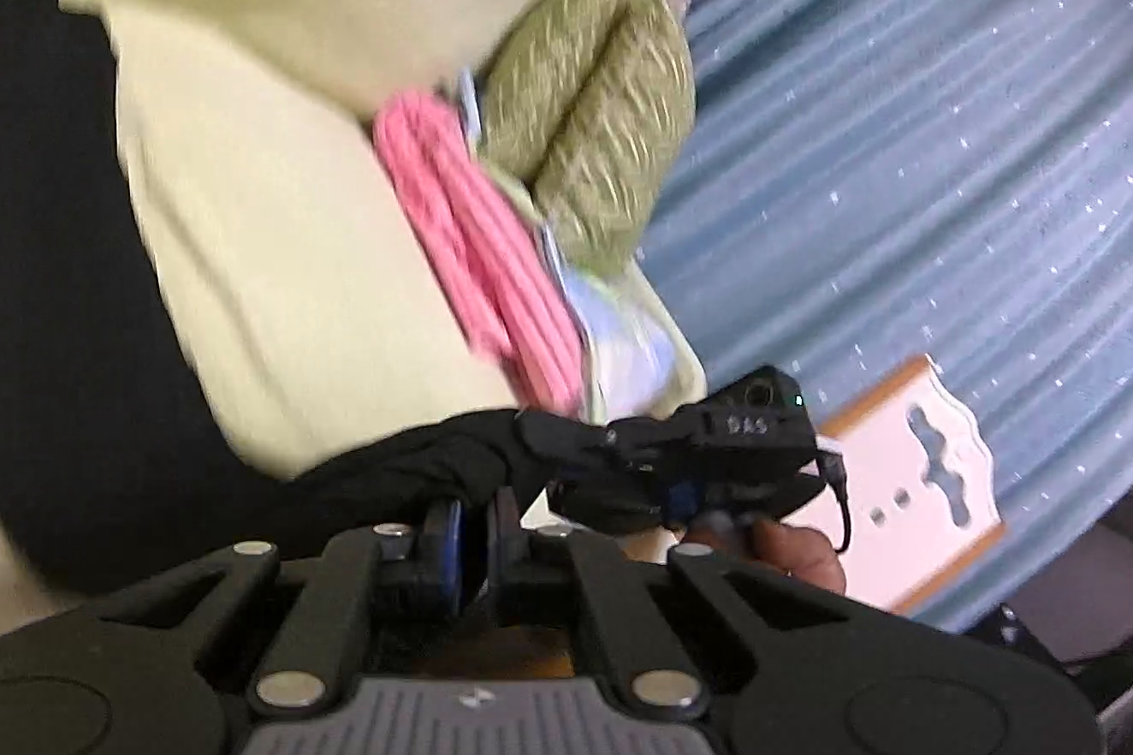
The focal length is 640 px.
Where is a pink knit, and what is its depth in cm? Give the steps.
Location: (510, 310)
Endpoints: (437, 278), (528, 232)
Size in the image = √((528 − 437)² + (278 − 232)²) = 102 px
Physical size ≈ 11.2 cm
Distance from the camera = focal length × physical size ÷ size in the image = 640 × 11.2 ÷ 102 = 70.3 cm
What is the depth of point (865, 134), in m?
1.12
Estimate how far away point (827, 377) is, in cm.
118.5
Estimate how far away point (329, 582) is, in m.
0.08
